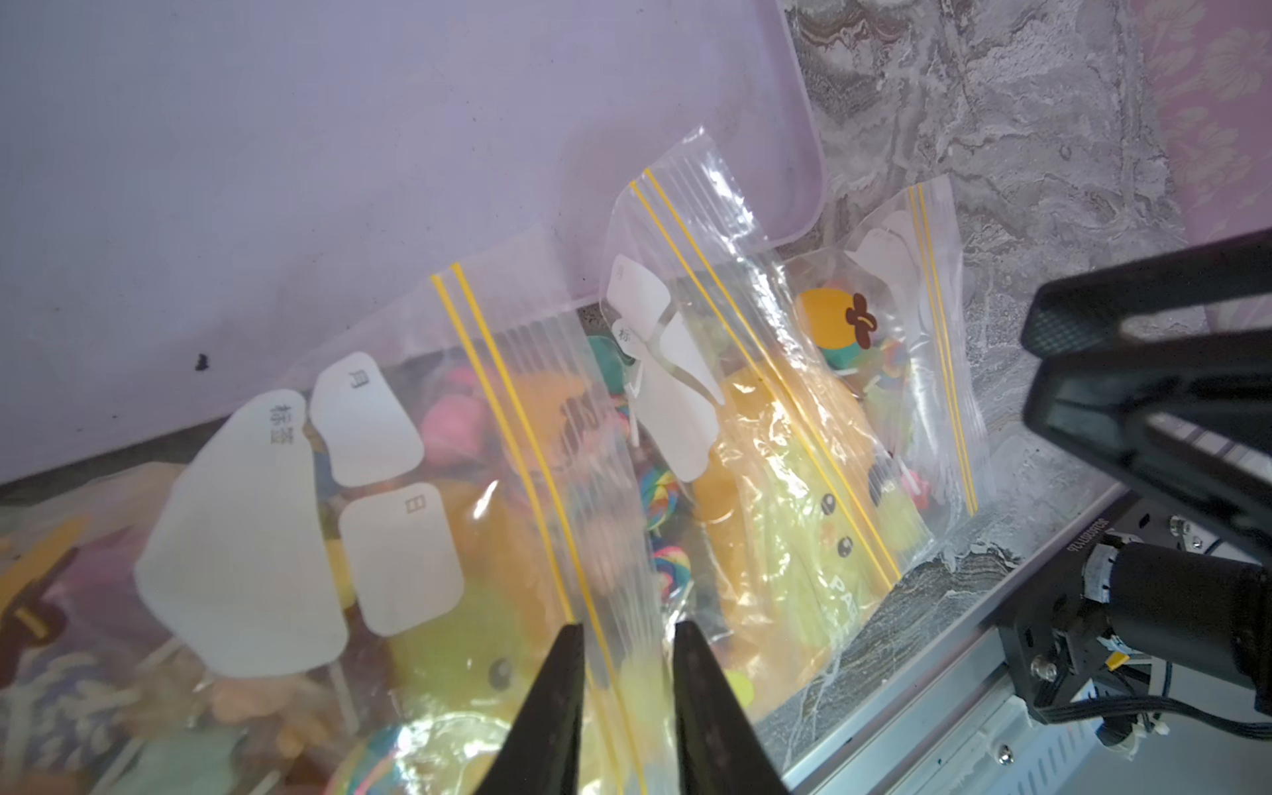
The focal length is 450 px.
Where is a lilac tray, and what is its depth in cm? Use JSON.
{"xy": [254, 161], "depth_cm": 14.5}
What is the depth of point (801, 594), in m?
0.159
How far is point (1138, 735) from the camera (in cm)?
30.4
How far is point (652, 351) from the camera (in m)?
0.134
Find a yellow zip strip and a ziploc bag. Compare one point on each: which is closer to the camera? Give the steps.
Yellow zip strip: at (894, 578), depth ≈ 18.4 cm
Ziploc bag: at (779, 462), depth ≈ 15.8 cm
Comparison: 15.8 < 18.4
Closer to the camera: ziploc bag
